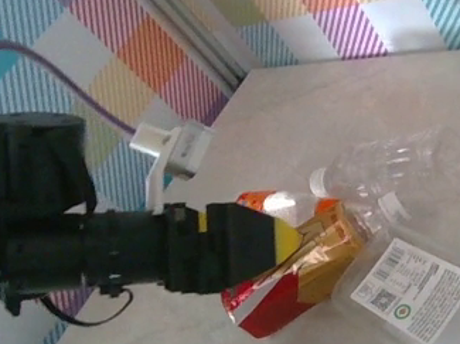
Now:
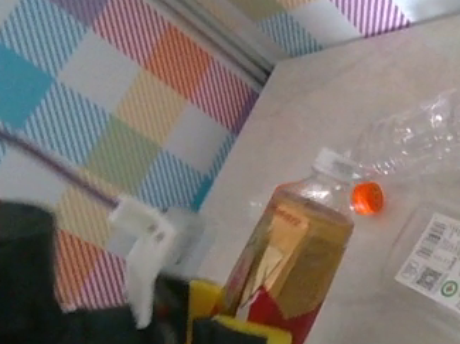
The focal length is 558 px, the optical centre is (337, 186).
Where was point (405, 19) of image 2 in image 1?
[384, 47]
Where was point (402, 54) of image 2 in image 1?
[377, 81]
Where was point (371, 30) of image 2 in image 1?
[349, 53]
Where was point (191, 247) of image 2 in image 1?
moved
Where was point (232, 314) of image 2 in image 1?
moved
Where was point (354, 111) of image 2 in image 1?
[324, 129]
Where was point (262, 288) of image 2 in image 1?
moved
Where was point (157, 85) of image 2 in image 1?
[128, 75]
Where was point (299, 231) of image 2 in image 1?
moved
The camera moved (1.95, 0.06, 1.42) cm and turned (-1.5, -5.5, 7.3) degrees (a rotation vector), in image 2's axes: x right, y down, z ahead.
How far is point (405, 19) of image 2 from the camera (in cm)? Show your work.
Match in image 1: (384, 47)
Lens distortion: small
Corrected for the turn = (384, 47) rotated by (1.5, 5.5, -7.3) degrees = (419, 21)
Disparity in x = 419 - 405 = 14 px
Pixels from centre = 419 - 337 = 82 px
Depth = (focal length * move right - pixels from centre * move ahead) / disparity = (558 * 1.95 - 82 * 1.42) / 14 = (1088.1 - 116.44) / 14 = 971.66 / 14 = 69.4 cm
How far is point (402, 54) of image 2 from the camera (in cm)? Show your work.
Match in image 1: (377, 81)
Lens distortion: small
Corrected for the turn = (377, 81) rotated by (1.5, 5.5, -7.3) degrees = (417, 57)
Disparity in x = 417 - 402 = 15 px
Pixels from centre = 417 - 337 = 80 px
Depth = (focal length * move right - pixels from centre * move ahead) / disparity = (558 * 1.95 - 80 * 1.42) / 15 = (1088.1 - 113.6) / 15 = 974.5 / 15 = 65.0 cm
